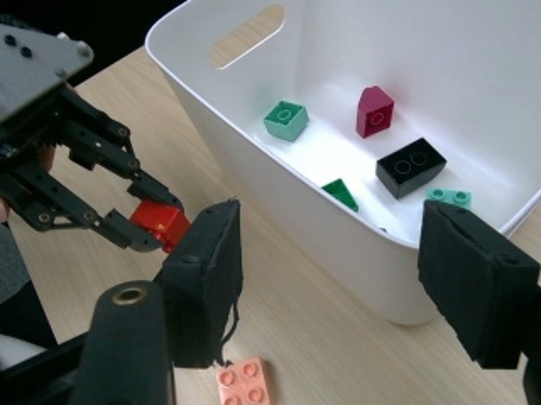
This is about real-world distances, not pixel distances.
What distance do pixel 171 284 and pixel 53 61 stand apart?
0.16m

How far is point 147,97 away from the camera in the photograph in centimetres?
46.5

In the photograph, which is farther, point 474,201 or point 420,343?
point 474,201

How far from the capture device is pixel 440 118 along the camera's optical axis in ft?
1.04

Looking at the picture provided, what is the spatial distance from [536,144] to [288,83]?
23.0 cm

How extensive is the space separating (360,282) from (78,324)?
0.24 meters

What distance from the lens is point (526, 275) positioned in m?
0.06

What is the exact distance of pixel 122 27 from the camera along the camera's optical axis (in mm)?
730

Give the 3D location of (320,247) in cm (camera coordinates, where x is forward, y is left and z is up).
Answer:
(23.8, -3.3, -2.9)

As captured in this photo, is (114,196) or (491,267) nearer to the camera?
(491,267)

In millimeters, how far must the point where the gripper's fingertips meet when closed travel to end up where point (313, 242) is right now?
134

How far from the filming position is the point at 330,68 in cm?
37.7

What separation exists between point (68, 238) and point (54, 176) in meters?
0.09

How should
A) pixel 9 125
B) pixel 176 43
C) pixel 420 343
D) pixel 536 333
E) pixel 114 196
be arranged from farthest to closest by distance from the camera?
pixel 114 196
pixel 176 43
pixel 420 343
pixel 9 125
pixel 536 333

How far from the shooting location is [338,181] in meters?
0.30

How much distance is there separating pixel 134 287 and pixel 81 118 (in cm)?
20.7

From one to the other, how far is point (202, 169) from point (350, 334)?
0.22m

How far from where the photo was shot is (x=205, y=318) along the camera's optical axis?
7.4 centimetres

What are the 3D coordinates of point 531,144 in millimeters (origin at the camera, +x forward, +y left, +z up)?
(252, -190, 43)

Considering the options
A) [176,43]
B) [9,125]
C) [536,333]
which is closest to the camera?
[536,333]

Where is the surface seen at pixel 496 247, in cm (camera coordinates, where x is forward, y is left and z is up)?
(6.9, -4.5, -0.9)

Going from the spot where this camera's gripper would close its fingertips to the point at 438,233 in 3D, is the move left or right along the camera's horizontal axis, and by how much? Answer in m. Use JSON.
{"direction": "right", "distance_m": 0.023}

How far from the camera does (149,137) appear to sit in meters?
0.42

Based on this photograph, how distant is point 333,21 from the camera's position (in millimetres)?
336

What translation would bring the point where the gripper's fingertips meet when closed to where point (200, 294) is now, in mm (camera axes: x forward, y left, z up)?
(-39, 31, -11)

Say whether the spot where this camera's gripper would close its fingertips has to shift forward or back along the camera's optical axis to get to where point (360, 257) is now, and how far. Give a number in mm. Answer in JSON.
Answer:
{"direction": "forward", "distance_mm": 65}

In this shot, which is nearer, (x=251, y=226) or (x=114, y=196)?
(x=251, y=226)
